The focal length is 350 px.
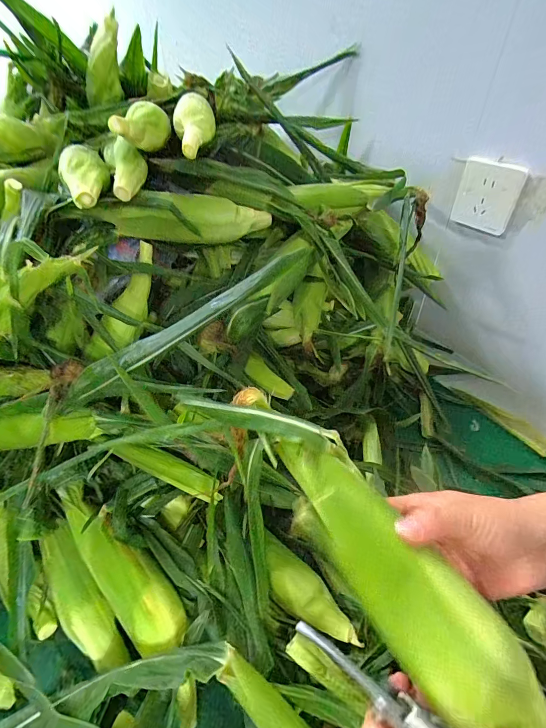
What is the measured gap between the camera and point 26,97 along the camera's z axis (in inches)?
26.02

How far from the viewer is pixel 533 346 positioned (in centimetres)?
57.8

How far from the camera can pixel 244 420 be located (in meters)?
0.294

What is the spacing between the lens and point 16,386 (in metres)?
0.413

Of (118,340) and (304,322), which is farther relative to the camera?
(304,322)

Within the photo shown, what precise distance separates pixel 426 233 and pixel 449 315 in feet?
0.523

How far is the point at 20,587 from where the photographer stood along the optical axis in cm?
39.7

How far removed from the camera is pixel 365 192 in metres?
0.535

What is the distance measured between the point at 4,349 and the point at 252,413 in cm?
30.9

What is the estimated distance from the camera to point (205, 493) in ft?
1.393

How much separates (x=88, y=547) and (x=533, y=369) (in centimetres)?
70.2

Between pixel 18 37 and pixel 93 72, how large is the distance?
14.0cm

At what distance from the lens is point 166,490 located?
17.53 inches

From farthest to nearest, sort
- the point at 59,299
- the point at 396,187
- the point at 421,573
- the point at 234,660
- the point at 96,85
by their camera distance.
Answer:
the point at 96,85, the point at 396,187, the point at 59,299, the point at 234,660, the point at 421,573

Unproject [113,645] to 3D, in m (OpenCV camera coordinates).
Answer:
(-0.171, 0.302, 0.377)

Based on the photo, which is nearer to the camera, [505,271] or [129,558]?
[129,558]

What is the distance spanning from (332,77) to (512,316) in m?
0.578

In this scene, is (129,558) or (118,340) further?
(118,340)

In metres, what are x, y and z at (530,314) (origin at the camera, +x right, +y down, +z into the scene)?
(0.408, -0.078, 0.559)

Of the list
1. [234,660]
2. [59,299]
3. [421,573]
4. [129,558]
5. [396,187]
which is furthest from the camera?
[396,187]

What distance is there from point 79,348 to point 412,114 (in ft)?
2.646

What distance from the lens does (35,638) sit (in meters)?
0.389

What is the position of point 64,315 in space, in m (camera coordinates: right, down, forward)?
(-0.276, -0.064, 0.467)
